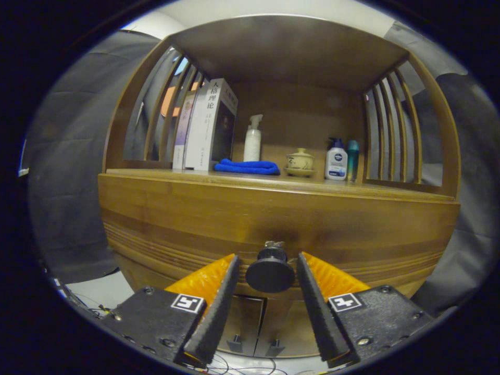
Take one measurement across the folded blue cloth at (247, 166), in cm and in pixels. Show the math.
True span ≈ 13.6 cm
Opposite edges: (215, 165), (278, 168)
Span in pixels = √((278 − 215)² + (168 − 165)²) = 63 px
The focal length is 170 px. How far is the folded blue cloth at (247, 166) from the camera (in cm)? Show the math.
Distance from the camera = focal length × true span / span in pixels = 170 × 13.6 / 63 = 36.7 cm
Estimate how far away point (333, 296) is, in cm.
6.9
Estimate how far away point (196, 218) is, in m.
0.147
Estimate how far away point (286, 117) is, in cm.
47.9
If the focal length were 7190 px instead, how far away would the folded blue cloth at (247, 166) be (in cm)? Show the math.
Distance from the camera = focal length × true span / span in pixels = 7190 × 13.6 / 63 = 1552.1 cm
